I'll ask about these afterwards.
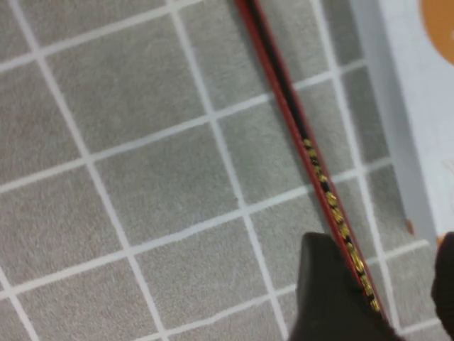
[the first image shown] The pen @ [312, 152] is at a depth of 6.3in.
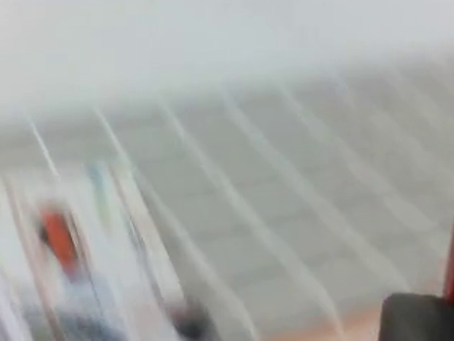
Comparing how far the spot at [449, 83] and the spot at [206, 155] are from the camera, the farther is the spot at [449, 83].
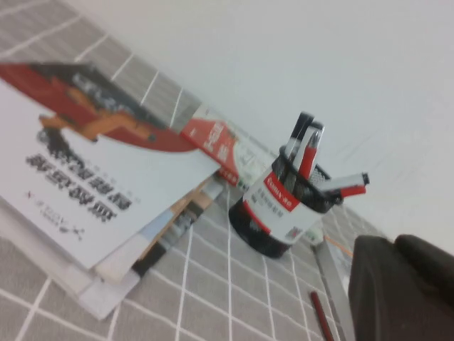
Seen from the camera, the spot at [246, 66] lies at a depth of 28.7in.
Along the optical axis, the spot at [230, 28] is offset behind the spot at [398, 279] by 24.0in.
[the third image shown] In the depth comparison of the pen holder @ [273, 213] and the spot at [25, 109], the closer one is the spot at [25, 109].
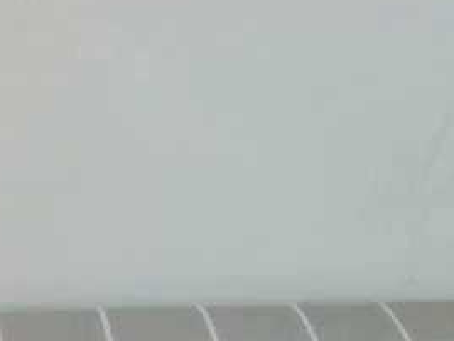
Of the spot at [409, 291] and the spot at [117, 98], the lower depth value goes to the spot at [117, 98].
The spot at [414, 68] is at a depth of 18.2in.
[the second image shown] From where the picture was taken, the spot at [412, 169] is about 24.1in away.
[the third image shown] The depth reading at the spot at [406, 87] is 28.7in.
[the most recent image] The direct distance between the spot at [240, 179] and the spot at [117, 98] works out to 2.9in.
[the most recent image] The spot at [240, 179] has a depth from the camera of 18.5in.
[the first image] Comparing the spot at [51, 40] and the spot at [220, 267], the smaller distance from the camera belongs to the spot at [51, 40].
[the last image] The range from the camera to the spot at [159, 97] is 17.2in.
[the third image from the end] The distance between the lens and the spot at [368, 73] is 27.1in.
